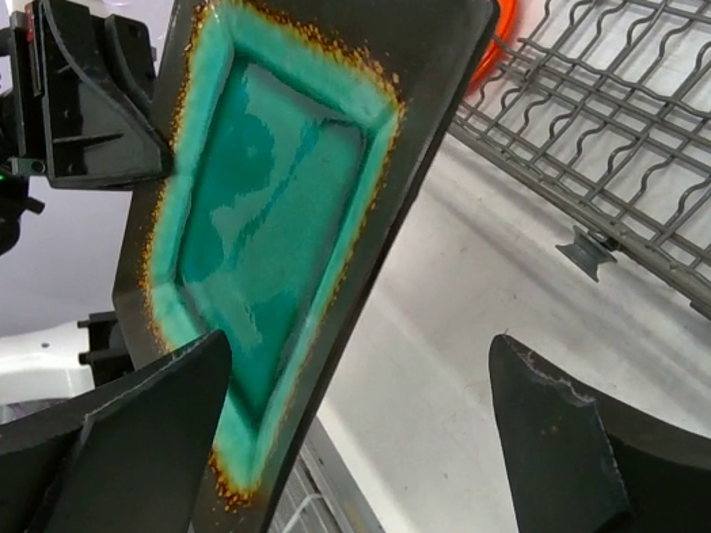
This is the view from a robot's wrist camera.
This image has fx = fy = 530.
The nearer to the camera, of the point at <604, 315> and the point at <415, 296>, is the point at <604, 315>.
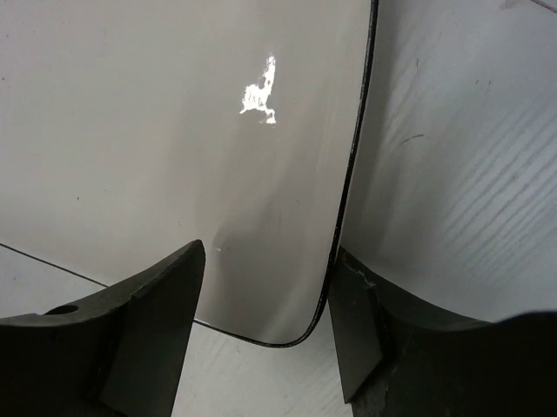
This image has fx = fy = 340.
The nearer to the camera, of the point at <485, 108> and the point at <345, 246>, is the point at <485, 108>.
